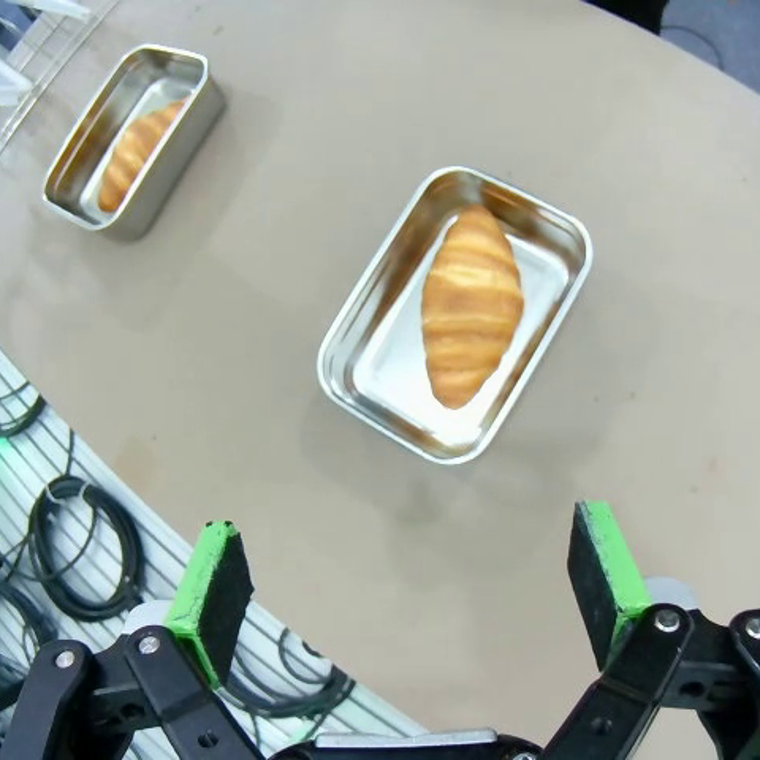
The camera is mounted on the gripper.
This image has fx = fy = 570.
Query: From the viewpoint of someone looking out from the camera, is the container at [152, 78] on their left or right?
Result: left
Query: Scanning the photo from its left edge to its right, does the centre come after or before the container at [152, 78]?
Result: after
